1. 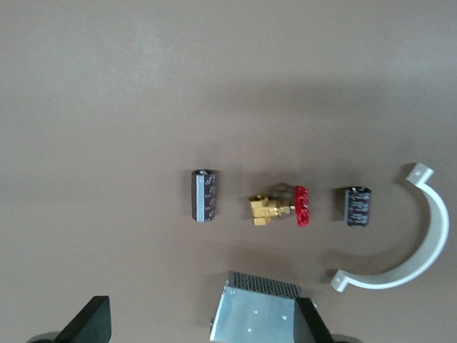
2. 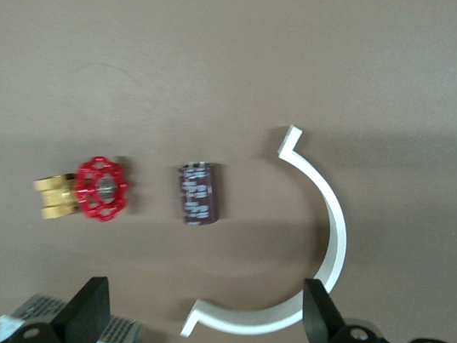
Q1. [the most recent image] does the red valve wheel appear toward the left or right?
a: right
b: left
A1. b

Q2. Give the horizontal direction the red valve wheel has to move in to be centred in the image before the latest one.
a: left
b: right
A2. a

